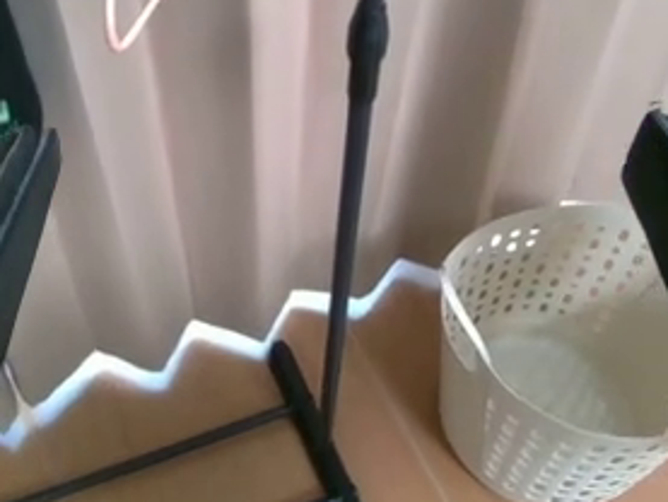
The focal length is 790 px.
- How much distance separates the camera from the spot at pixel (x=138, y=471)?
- It's roughly 49.1 in from the lens.
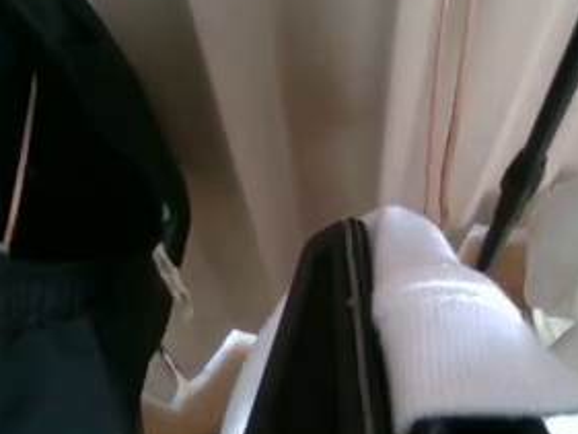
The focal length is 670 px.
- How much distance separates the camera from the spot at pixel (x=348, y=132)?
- It's roughly 36.6 in from the lens.
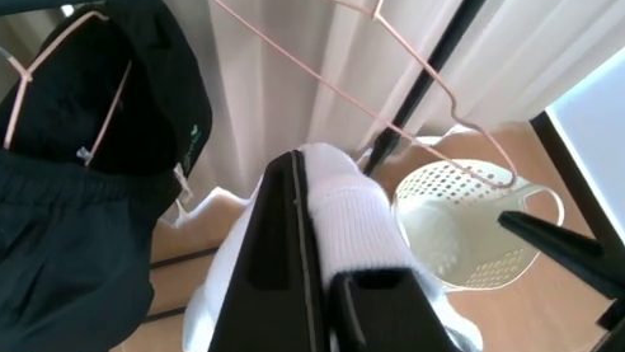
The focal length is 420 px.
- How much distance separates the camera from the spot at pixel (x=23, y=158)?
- It's roughly 13.1 in from the lens.
